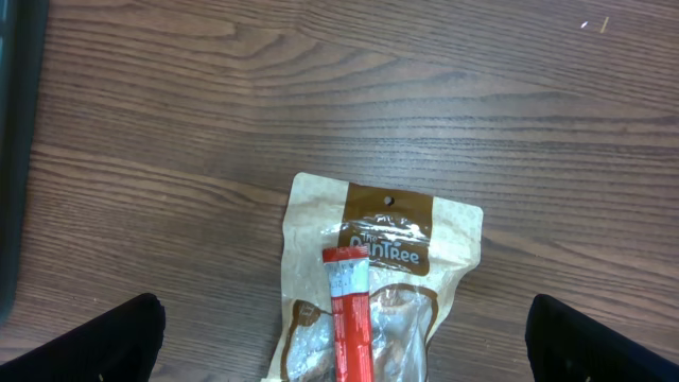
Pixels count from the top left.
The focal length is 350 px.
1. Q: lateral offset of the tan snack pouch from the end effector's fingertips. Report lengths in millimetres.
right 60 mm
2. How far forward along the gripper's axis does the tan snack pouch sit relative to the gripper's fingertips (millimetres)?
157 mm
